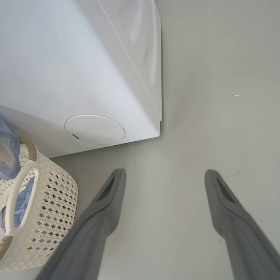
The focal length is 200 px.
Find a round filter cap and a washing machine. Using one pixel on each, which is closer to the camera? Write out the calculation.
Round filter cap: at (95, 130), depth ≈ 35.8 cm
Washing machine: at (61, 69), depth ≈ 24.0 cm
Comparison: 24.0 < 35.8
Closer to the camera: washing machine
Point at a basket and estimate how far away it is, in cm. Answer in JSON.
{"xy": [57, 207], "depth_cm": 33.4}
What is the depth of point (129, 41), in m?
0.296
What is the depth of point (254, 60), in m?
0.414
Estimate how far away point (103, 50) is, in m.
0.222
